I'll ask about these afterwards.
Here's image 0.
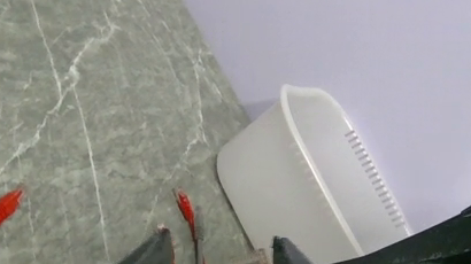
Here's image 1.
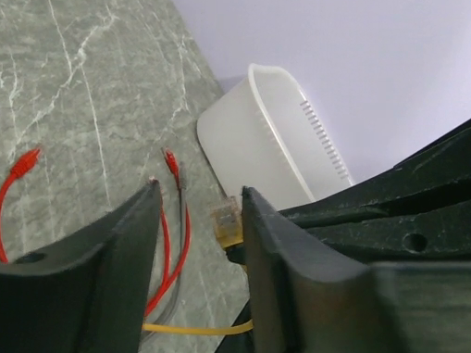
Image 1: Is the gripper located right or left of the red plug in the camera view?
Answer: Right.
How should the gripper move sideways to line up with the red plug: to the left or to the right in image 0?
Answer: Left.
